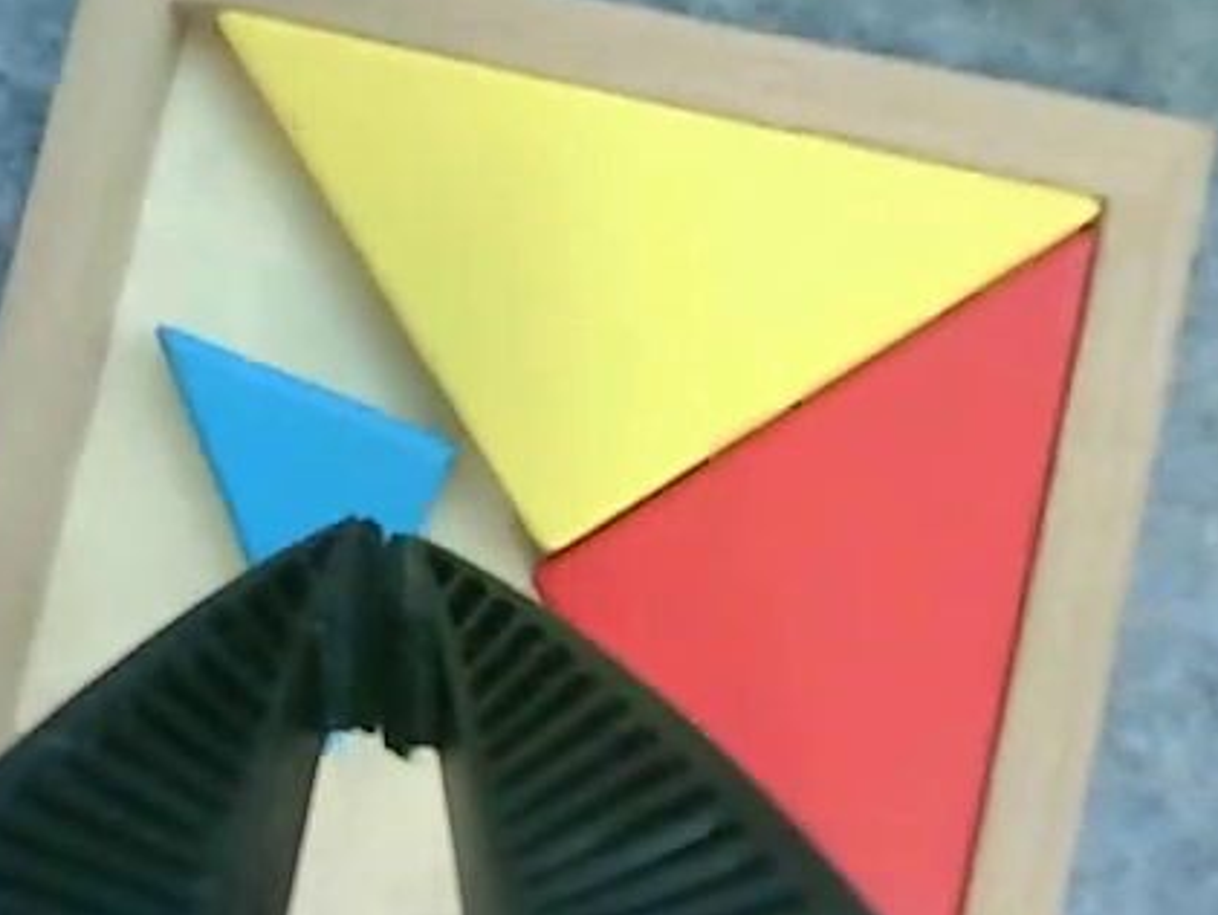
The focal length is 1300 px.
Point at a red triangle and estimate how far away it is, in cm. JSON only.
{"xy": [840, 580], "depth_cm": 13.4}
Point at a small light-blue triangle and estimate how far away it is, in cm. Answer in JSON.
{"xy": [302, 450], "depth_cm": 14.0}
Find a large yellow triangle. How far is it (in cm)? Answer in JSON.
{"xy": [635, 276], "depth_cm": 13.8}
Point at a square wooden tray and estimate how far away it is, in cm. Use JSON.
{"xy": [603, 27], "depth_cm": 14.1}
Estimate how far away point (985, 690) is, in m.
0.134
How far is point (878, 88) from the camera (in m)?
0.140
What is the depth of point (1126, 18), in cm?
14.8
